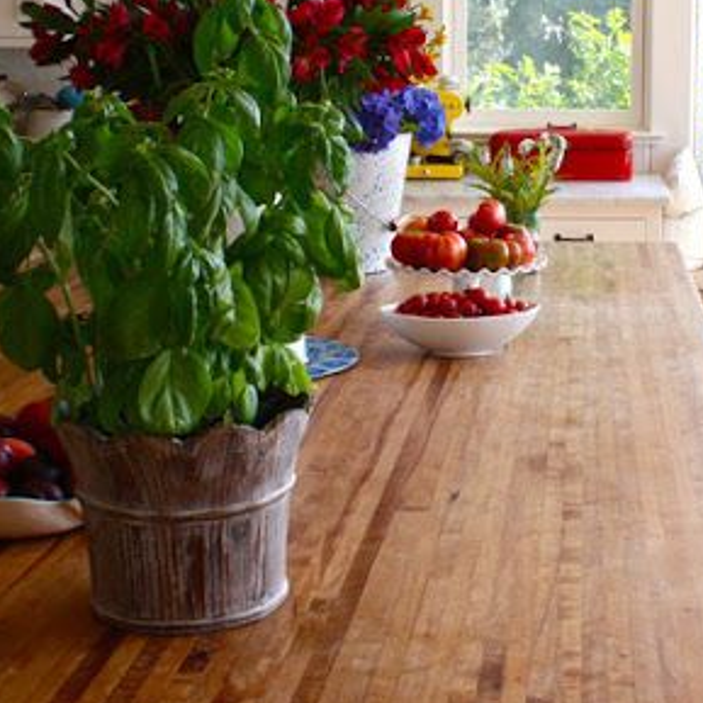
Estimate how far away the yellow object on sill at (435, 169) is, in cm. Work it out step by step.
Edges: (407, 171), (463, 172)
True size ~ 18.1 cm
Size in pixels = sqrt((463 - 407)**2 + (172 - 171)**2) = 56 px
Focal length ~ 1650 px
Depth = focal length * true size / size in pixels = 1650 * 18.1 / 56 = 533.3 cm
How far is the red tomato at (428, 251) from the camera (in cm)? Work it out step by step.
Edges: (391, 250), (467, 252)
True size ~ 12.5 cm
Size in pixels = sqrt((467 - 391)**2 + (252 - 250)**2) = 76 px
Depth = focal length * true size / size in pixels = 1650 * 12.5 / 76 = 271.4 cm
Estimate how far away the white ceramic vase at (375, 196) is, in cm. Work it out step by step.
Edges: (398, 135), (378, 274)
True size ~ 25.1 cm
Size in pixels = sqrt((398 - 378)**2 + (274 - 135)**2) = 140 px
Depth = focal length * true size / size in pixels = 1650 * 25.1 / 140 = 295.8 cm
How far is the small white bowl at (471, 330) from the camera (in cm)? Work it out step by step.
Edges: (383, 316), (538, 313)
True size ~ 22.0 cm
Size in pixels = sqrt((538 - 383)**2 + (316 - 313)**2) = 155 px
Depth = focal length * true size / size in pixels = 1650 * 22.0 / 155 = 234.2 cm
